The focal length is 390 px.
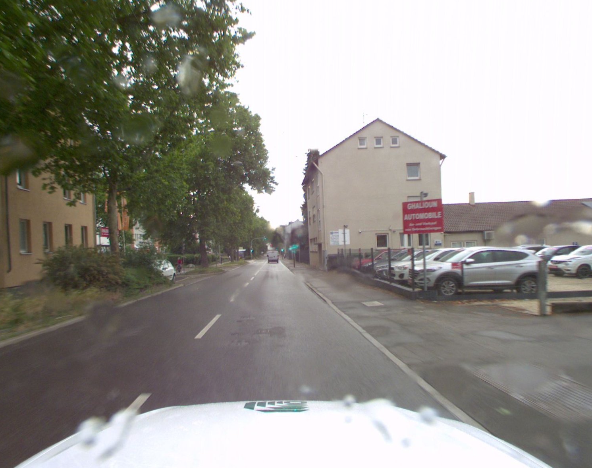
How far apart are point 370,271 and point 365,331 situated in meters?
9.87

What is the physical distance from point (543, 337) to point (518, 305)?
494 centimetres

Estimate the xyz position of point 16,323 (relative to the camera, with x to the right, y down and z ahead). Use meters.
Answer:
(-5.90, 1.86, 7.63)

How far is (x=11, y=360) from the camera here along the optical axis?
562cm

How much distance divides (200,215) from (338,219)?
39.1ft

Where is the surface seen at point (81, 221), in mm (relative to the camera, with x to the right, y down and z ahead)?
(-13214, -756, 22872)

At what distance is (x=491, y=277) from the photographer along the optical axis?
42.9 feet

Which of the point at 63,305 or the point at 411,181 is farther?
the point at 411,181

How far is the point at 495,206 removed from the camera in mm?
40266

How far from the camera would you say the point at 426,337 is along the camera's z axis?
6942 millimetres

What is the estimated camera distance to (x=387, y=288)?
47.6 feet

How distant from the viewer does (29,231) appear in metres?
17.8

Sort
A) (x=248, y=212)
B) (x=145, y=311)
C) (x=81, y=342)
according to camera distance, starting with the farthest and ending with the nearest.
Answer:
1. (x=248, y=212)
2. (x=145, y=311)
3. (x=81, y=342)

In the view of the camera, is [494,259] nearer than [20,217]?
Yes

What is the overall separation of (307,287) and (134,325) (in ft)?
36.7

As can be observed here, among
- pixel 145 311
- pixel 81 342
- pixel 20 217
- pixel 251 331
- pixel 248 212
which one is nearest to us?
pixel 81 342

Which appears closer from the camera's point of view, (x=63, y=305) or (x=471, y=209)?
(x=63, y=305)

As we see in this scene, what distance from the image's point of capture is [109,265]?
1252cm

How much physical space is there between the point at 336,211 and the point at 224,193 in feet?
44.3

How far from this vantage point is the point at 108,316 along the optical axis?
32.5 ft

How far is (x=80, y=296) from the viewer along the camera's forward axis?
34.4ft

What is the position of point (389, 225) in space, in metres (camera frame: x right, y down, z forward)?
(7.89, -0.71, 33.82)

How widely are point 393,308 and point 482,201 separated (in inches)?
1389
